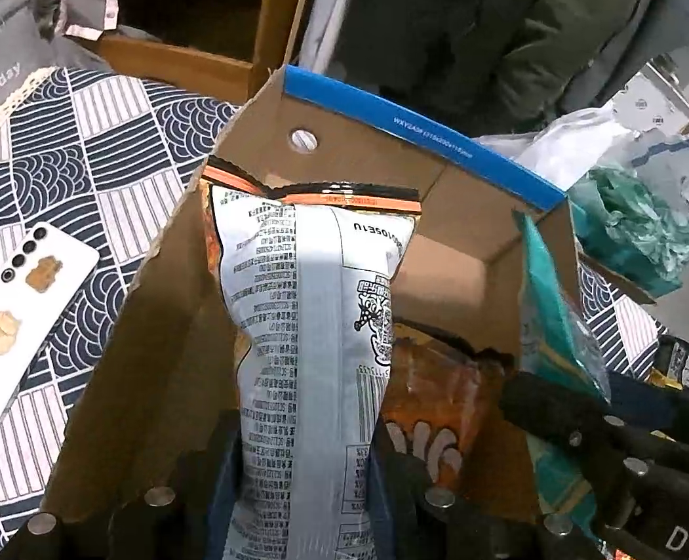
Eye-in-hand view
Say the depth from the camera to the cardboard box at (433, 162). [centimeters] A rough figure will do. 28 cm
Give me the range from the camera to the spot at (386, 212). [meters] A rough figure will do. 0.14 m
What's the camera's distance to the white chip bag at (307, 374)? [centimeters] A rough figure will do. 10 cm
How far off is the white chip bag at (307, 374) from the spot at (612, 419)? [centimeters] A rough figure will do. 9 cm
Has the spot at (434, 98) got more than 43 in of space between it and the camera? No
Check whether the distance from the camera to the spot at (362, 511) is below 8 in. Yes
